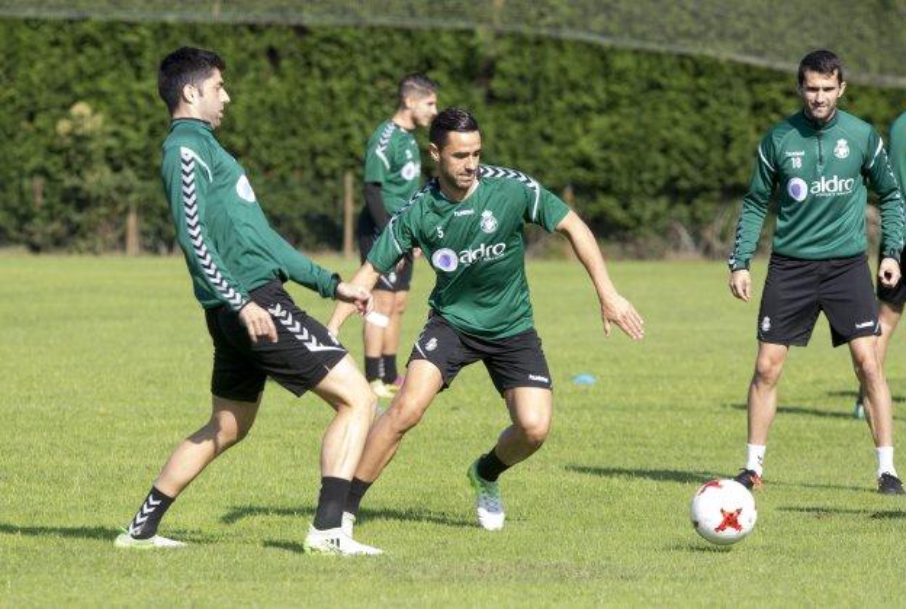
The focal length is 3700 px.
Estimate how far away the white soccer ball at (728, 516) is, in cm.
1635.9
